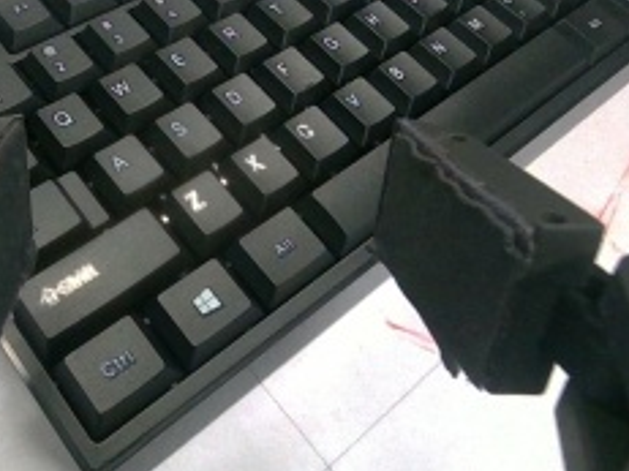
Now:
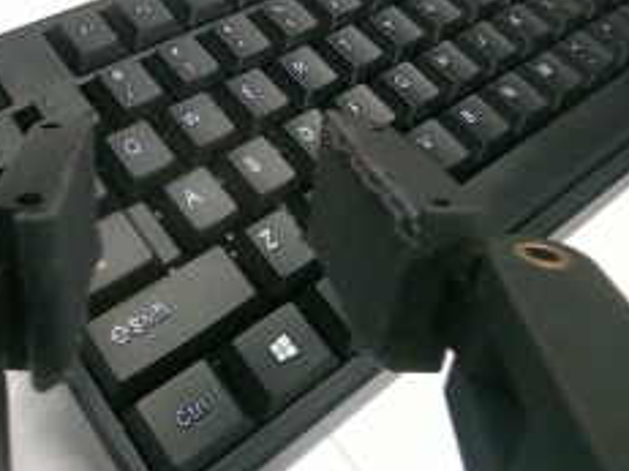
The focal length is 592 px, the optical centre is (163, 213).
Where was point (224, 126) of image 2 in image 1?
[154, 94]
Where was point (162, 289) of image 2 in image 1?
[90, 252]
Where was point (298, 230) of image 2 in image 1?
[225, 191]
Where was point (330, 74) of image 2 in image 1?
[260, 39]
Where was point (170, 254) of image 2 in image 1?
[98, 219]
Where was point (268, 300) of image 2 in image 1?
[193, 257]
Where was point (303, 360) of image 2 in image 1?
[226, 311]
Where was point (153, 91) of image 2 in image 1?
[85, 64]
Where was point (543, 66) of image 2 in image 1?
[474, 20]
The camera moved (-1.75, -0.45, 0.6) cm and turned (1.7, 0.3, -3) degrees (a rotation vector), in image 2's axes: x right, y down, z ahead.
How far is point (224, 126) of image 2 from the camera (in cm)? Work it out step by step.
Match in image 1: (154, 94)
Lens distortion: small
With the camera's turn undone = (154, 94) rotated by (-1.7, -0.3, 3) degrees = (157, 112)
Disparity in x = 157 - 224 = -67 px
Pixels from centre = 157 - 163 = -6 px
Depth = (focal length * move right - pixels from centre * move ahead) / disparity = (592 * (-1.75) - (-6) * 0.6) / (-67) = (-1036 - (-3.6)) / (-67) = -1032.4 / (-67) = 15.4 cm
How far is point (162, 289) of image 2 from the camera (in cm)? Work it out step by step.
Match in image 1: (90, 252)
Lens distortion: small
With the camera's turn undone = (90, 252) rotated by (-1.7, -0.3, 3) degrees = (84, 266)
Disparity in x = 84 - 162 = -78 px
Pixels from centre = 84 - 163 = -79 px
Depth = (focal length * move right - pixels from centre * move ahead) / disparity = (592 * (-1.75) - (-79) * 0.6) / (-78) = (-1036 - (-47.4)) / (-78) = -988.6 / (-78) = 12.7 cm
